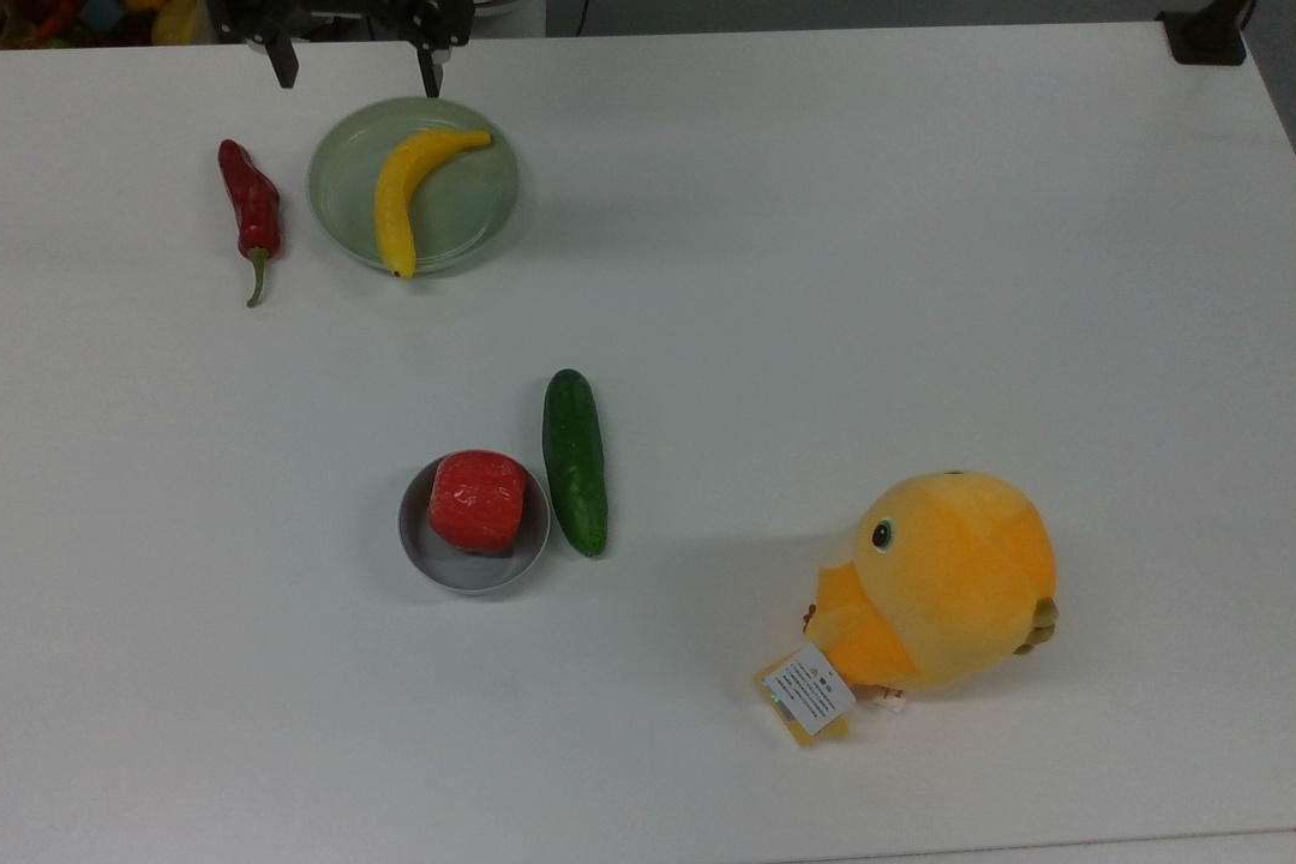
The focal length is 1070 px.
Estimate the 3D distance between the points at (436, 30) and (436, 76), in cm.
3.6
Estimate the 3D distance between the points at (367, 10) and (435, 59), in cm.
5.4
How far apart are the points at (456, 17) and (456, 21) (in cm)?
0.3
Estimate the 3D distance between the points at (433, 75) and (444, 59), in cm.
1.1
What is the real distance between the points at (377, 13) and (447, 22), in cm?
3.9
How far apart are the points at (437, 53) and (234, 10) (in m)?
0.119
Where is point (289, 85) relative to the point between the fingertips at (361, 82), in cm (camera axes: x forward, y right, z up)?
-0.3, -4.4, -0.3
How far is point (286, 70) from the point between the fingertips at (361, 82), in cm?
4.6
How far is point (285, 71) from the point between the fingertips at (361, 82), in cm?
4.7
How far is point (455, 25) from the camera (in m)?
0.602
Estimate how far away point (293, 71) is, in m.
0.669
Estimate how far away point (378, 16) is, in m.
0.597
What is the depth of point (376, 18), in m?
0.599
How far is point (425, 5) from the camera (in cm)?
61.8
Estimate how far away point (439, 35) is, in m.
0.616
